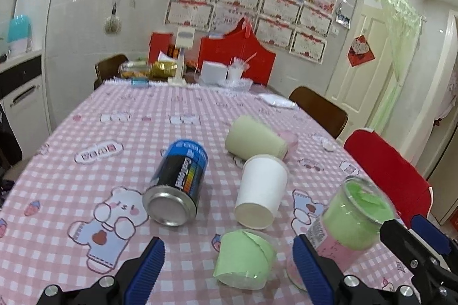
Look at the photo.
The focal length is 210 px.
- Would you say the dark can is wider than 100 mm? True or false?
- False.
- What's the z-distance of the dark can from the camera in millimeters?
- Close to 215 mm.
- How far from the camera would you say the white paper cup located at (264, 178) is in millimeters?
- Its depth is about 273 mm.
